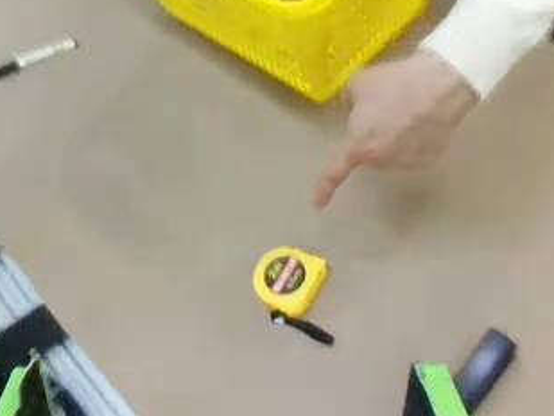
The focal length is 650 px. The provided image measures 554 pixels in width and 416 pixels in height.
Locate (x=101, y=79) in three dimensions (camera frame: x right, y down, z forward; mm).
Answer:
(-221, -161, 787)

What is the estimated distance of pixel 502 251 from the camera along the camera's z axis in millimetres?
583

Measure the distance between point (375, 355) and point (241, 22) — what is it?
351mm

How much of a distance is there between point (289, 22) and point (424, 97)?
0.14m

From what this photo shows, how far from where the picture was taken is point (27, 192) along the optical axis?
2.369ft

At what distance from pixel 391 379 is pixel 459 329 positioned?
7.5 cm

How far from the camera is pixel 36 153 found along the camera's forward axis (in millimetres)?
749

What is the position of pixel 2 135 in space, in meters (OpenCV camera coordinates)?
(-0.350, -0.091, 0.776)

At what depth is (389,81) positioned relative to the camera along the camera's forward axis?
1.603 ft

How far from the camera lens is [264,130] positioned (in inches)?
27.50

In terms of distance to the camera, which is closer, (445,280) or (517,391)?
(517,391)

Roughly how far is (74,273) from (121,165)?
0.14 m

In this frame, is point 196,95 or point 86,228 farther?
point 196,95

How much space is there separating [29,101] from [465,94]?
0.56 m

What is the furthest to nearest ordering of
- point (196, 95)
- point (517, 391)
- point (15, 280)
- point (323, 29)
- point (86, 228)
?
point (15, 280) > point (196, 95) > point (86, 228) > point (323, 29) > point (517, 391)

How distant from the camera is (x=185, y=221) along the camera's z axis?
2.177 ft

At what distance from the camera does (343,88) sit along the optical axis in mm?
706

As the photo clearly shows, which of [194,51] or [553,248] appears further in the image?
[194,51]

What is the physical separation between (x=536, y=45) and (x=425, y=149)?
11.14 inches

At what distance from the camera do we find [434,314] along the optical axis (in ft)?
1.87

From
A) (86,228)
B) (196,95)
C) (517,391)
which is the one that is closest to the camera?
(517,391)

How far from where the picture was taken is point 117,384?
1.942ft

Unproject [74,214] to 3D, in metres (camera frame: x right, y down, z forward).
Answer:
(-0.223, 0.008, 0.694)
